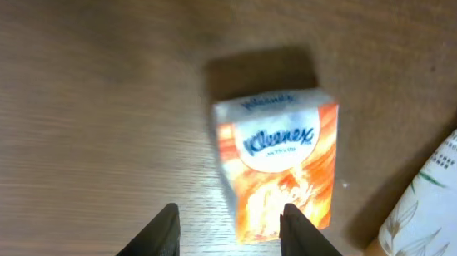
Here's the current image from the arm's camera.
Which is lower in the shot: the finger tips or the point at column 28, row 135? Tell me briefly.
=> The finger tips are lower in the shot.
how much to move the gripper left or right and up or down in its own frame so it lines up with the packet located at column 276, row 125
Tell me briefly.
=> You'd move 20 mm right and 23 mm up.
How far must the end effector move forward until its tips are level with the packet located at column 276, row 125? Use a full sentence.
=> The along-axis distance from the fingertips to the packet located at column 276, row 125 works out to 28 mm.
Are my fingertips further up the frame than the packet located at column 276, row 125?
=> No.
